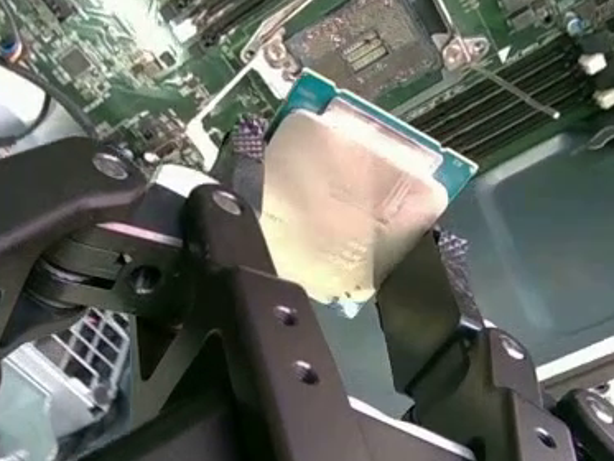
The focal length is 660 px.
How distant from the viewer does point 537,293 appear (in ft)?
0.882

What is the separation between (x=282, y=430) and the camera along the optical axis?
0.068 meters

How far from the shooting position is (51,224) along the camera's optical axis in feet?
0.284

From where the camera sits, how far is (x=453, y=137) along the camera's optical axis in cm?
33.9

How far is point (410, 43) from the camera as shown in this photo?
1.029 feet

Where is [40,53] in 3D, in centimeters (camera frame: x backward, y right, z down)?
(-31.9, -13.1, -8.7)

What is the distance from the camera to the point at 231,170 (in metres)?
0.129

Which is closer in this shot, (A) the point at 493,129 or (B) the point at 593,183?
(B) the point at 593,183

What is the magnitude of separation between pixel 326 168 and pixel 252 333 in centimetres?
6.8

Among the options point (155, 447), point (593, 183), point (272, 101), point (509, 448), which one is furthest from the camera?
point (272, 101)

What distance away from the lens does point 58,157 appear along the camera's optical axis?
0.323 feet

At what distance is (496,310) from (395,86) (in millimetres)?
121

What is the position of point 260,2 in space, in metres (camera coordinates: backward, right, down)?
(-0.303, -0.021, -0.104)

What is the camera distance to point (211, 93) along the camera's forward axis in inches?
12.99

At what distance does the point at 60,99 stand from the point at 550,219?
24.2 centimetres

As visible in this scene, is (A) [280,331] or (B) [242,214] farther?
(B) [242,214]

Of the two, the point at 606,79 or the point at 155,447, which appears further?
the point at 606,79

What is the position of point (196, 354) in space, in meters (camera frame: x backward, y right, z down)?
(-0.090, -0.015, 0.017)

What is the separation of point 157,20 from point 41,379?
0.616 feet

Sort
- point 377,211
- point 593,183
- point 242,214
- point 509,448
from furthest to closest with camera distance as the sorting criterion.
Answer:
point 593,183 > point 377,211 > point 242,214 > point 509,448

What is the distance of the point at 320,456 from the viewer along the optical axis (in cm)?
6.7

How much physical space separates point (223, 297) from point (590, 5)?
0.927 feet

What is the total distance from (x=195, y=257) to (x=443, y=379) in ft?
0.182
